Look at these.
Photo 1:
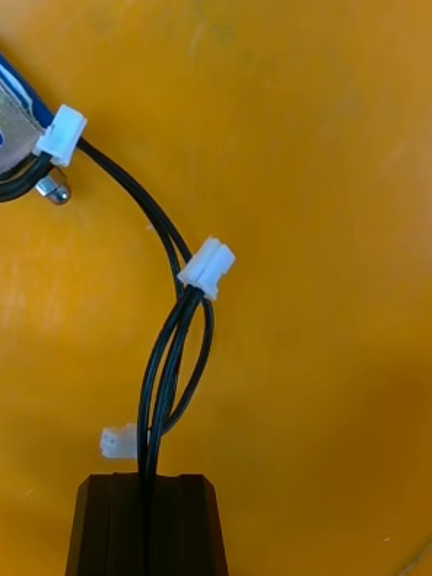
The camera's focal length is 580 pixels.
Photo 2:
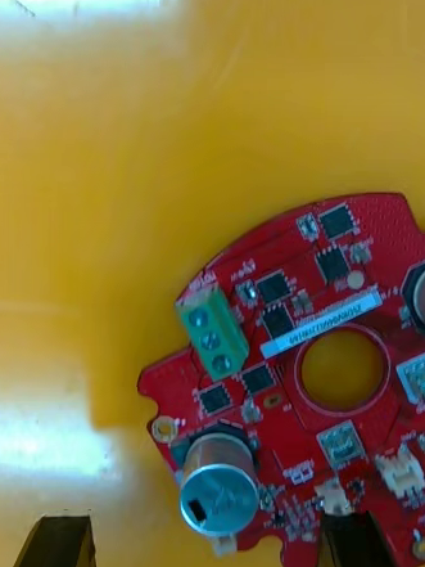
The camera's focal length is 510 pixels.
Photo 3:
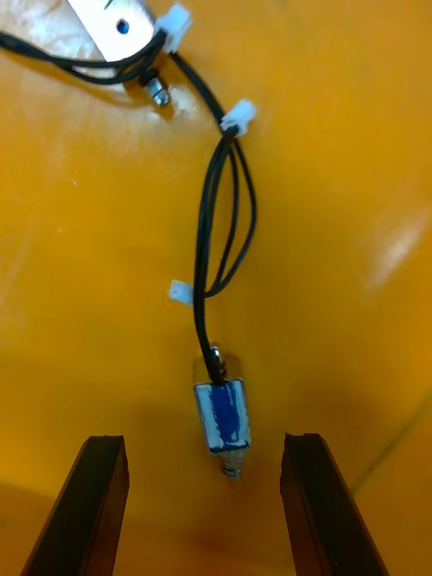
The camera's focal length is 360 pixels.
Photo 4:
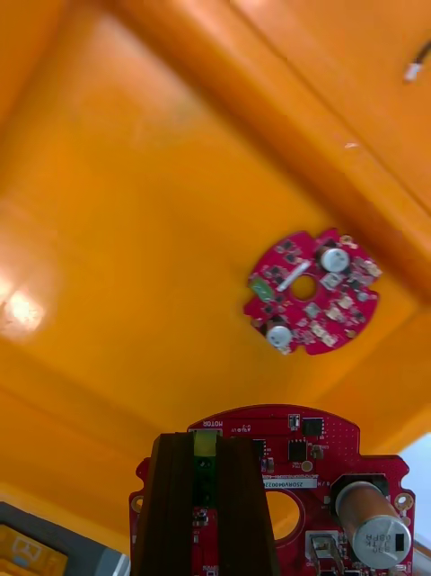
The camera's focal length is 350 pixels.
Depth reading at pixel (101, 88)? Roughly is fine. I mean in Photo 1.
4 inches.

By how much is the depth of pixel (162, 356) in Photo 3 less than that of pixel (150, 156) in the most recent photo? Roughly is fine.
4 inches.

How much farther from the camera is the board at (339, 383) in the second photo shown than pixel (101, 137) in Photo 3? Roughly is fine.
1 inch.

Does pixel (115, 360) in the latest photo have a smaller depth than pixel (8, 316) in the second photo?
No.

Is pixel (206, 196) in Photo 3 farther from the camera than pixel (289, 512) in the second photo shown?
No.

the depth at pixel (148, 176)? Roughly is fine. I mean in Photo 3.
4 inches.

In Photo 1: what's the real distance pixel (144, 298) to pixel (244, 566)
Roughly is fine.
4 inches.

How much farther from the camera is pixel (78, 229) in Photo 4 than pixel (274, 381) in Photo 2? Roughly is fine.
5 inches.

